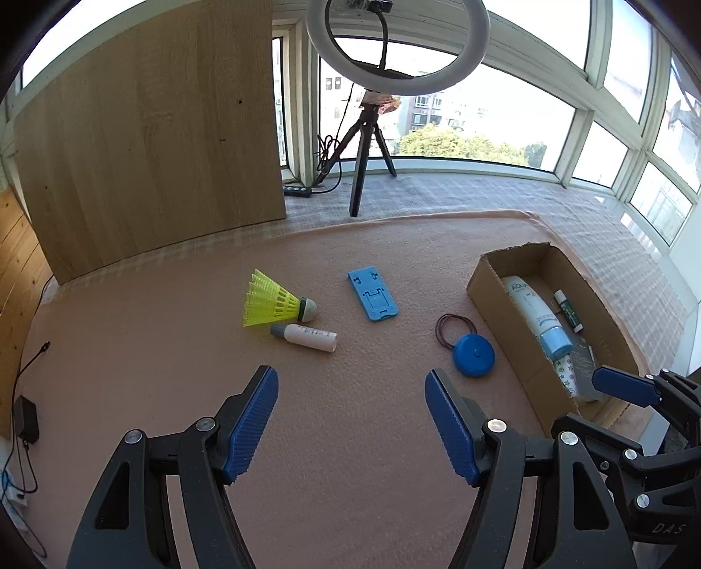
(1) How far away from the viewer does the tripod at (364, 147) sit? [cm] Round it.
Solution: 40 cm
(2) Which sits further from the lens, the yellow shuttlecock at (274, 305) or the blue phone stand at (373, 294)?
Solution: The blue phone stand
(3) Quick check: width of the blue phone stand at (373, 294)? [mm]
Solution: 39 mm
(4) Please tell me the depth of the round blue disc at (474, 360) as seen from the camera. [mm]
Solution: 265 mm
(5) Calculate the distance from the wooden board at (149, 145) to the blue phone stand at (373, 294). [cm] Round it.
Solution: 41 cm
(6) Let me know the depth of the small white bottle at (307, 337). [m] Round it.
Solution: 0.27 m
